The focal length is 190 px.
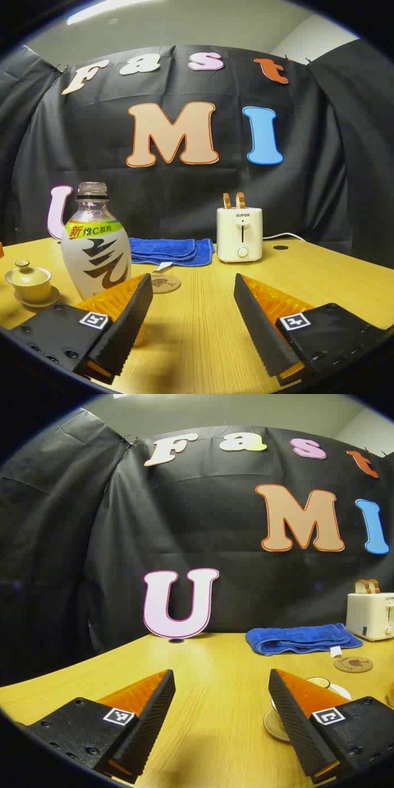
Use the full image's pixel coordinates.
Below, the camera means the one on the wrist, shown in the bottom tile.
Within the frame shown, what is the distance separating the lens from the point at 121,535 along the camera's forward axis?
2.136 ft

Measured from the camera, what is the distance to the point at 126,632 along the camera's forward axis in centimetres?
63.5

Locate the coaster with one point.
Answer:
(353, 663)

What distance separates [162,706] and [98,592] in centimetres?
61.8

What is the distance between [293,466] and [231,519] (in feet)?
1.327

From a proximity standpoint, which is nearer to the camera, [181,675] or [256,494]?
[181,675]

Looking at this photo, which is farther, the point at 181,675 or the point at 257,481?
the point at 257,481

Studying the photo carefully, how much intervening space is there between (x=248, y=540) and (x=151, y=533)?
36.3cm

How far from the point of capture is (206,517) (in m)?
0.619

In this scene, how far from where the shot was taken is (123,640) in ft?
2.071

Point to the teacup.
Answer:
(323, 684)

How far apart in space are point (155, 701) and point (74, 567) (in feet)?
2.124

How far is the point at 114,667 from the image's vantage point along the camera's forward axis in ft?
1.008

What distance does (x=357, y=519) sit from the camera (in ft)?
1.454

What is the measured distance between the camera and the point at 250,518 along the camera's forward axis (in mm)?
581

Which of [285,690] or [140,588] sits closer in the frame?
[285,690]

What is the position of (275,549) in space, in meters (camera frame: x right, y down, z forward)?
(0.258, -0.158, 0.558)

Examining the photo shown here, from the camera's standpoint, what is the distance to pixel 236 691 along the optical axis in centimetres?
22.6

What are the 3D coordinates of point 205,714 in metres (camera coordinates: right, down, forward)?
(0.004, 0.165, 0.170)
